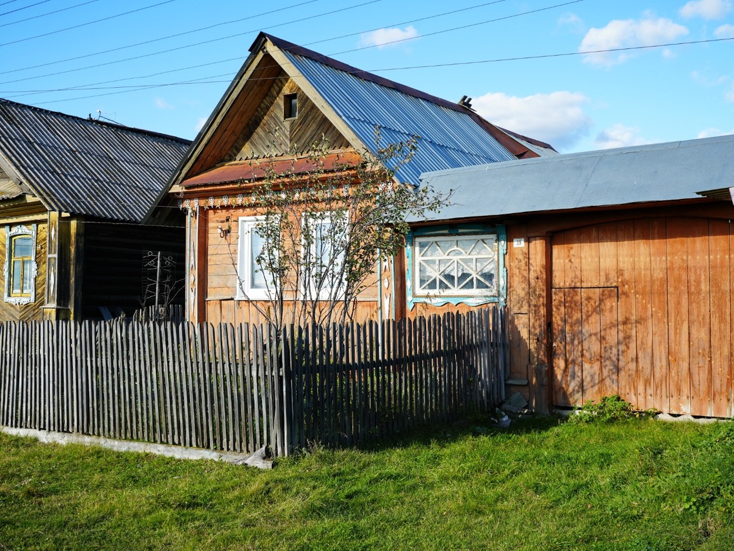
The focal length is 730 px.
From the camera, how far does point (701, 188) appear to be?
818 centimetres

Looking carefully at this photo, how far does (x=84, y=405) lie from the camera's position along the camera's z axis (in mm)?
8353

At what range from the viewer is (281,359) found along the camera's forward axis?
22.7 feet

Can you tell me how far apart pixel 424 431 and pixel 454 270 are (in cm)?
286

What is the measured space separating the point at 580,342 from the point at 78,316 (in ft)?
36.3

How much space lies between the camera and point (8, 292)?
16.8 meters

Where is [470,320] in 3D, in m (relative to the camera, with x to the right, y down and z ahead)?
(1.29, 0.55, 9.07)

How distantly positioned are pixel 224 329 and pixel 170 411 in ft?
3.65

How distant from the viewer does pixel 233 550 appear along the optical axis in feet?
16.1

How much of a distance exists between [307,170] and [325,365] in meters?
4.22

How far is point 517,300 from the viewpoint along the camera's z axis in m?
9.60

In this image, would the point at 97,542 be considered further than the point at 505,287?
No

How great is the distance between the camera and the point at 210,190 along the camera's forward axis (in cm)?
1322

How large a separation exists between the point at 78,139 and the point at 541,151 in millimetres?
12388

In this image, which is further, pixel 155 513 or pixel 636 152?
pixel 636 152

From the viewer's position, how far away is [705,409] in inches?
326

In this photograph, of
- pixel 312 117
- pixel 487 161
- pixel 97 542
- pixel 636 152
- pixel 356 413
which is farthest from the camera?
pixel 487 161

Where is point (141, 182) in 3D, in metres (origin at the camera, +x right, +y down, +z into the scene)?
(-5.63, -2.32, 18.21)

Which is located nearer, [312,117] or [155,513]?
[155,513]

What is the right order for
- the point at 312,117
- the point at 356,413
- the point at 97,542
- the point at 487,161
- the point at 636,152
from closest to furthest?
the point at 97,542
the point at 356,413
the point at 636,152
the point at 312,117
the point at 487,161

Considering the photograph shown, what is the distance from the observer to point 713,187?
817cm

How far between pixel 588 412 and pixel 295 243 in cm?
413

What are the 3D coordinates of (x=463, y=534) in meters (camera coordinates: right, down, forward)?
(0.69, 1.83, 5.16)
